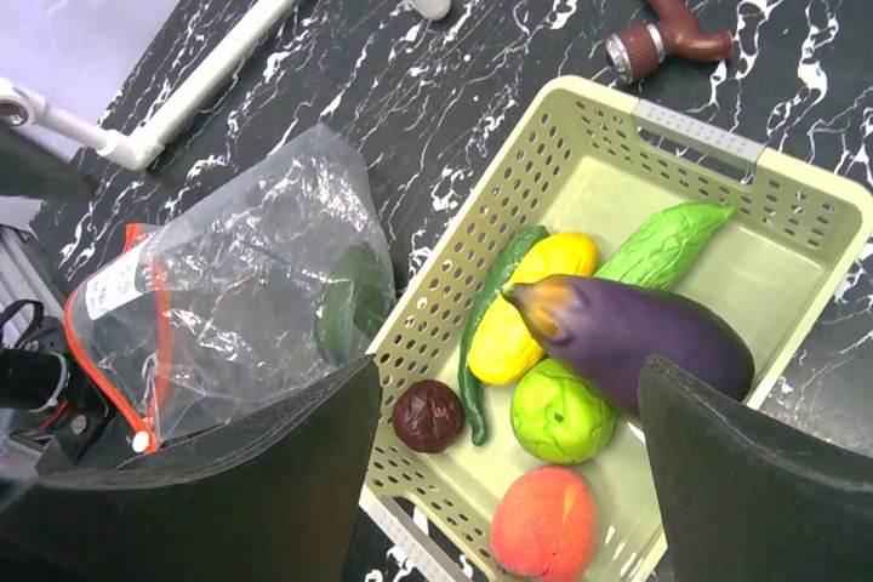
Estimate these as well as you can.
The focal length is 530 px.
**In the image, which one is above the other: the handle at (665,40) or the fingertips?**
the handle at (665,40)

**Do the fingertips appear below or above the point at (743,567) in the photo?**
above

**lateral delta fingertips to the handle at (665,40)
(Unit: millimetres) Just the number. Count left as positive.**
-117

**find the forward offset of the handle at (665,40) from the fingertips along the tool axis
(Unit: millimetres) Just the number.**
312

